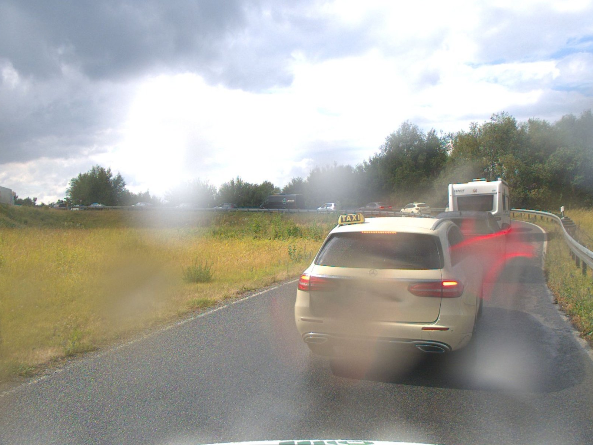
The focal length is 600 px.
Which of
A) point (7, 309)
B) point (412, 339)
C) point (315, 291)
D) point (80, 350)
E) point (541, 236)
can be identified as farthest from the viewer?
point (541, 236)

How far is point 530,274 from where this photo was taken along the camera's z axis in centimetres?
1451

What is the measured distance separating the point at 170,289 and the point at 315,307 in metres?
7.94

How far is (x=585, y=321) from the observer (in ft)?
26.8

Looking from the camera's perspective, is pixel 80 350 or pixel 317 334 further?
pixel 80 350

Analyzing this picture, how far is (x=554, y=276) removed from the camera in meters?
12.6

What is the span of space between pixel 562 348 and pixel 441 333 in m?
2.31

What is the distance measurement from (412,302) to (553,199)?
217ft

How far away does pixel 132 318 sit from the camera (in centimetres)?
920

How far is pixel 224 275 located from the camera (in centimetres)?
1628

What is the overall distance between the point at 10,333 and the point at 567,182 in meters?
68.1

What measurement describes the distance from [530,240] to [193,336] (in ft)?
68.9

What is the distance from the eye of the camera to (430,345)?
17.6 feet

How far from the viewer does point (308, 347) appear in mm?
5720

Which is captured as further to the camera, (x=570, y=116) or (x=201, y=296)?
(x=570, y=116)

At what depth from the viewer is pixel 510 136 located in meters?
70.4

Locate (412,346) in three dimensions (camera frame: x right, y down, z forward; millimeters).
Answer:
(1042, 1065, 5388)

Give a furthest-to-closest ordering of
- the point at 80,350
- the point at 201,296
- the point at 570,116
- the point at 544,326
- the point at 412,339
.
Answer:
the point at 570,116 → the point at 201,296 → the point at 544,326 → the point at 80,350 → the point at 412,339

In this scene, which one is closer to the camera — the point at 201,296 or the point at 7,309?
the point at 7,309

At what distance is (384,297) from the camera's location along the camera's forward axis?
5.57m

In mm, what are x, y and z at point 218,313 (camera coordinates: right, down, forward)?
(-1248, 1375, 9547)

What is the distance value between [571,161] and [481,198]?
46.0m

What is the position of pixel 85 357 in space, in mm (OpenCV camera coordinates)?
(-2345, 1427, 6641)
